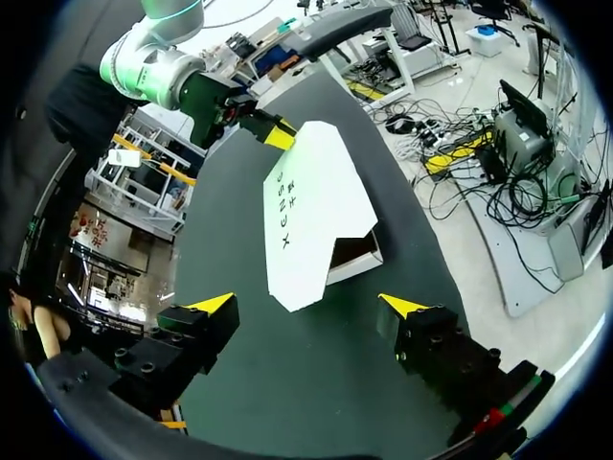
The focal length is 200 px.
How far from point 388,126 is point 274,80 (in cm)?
322.4

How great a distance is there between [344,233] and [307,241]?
4.4cm

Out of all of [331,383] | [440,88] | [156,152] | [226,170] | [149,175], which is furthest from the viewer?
[156,152]

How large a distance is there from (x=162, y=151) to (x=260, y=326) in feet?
12.613

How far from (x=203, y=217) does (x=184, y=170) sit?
332.6cm

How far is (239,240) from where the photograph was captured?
1.289ft

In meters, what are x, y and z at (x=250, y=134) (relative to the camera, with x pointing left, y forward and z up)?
(0.187, 0.594, 0.295)

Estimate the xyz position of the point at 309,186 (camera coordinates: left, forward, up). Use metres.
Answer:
(-0.002, 0.210, 0.041)

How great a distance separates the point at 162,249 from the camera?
123.30 inches

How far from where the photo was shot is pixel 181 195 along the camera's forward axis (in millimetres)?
2705

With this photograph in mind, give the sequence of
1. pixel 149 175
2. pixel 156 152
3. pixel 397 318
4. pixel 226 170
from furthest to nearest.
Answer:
pixel 156 152 → pixel 149 175 → pixel 226 170 → pixel 397 318

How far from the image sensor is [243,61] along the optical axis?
9.667 ft

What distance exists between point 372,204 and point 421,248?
0.287 ft

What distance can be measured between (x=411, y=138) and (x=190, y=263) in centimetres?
132.0

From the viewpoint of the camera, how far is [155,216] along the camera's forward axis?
2556 mm

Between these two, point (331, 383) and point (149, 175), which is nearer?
point (331, 383)

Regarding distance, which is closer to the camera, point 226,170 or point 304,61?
point 226,170

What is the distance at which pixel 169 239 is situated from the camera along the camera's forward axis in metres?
2.921

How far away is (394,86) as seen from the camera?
1.263 m

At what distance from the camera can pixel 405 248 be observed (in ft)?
0.677

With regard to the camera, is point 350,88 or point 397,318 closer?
point 397,318

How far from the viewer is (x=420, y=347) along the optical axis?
0.062 meters

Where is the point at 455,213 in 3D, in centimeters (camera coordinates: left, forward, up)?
(-68.2, 75.7, 5.5)
